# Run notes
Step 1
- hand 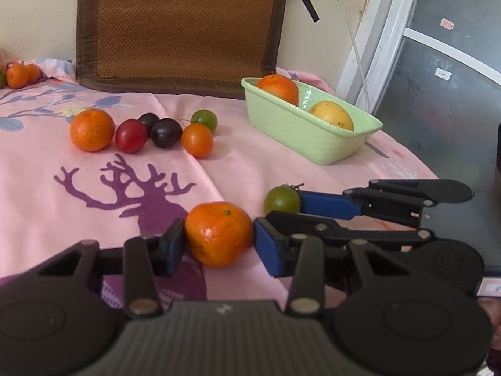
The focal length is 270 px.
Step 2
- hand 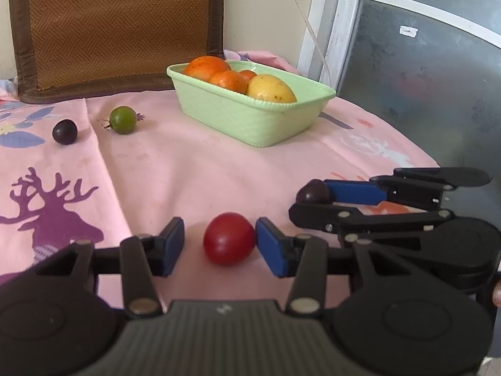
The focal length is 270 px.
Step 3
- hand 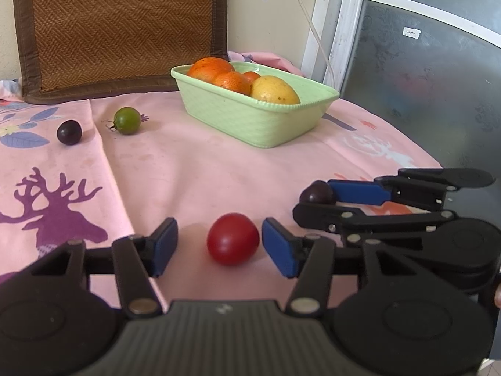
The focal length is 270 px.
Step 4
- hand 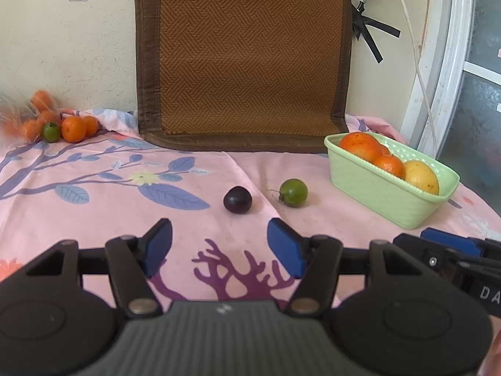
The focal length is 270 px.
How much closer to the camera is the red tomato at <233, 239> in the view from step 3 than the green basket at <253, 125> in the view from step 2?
117 millimeters
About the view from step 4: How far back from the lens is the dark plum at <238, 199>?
approx. 240 millimeters
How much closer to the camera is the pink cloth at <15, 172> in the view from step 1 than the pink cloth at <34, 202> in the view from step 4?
34 millimeters
